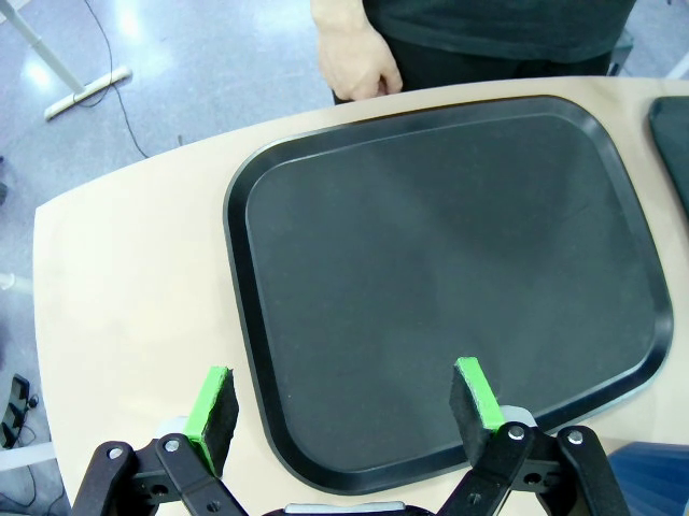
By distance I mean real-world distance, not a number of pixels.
How far is pixel (324, 362) to pixel (481, 406)? Straight line: 163 mm.
Let me check the distance from pixel (284, 113) to pixel (309, 423). ~1230 mm
Can you tell me which is farther away, pixel (481, 406) or pixel (496, 304)? Pixel (496, 304) is further.
please estimate depth for pixel (324, 362) Approximately 261 mm.
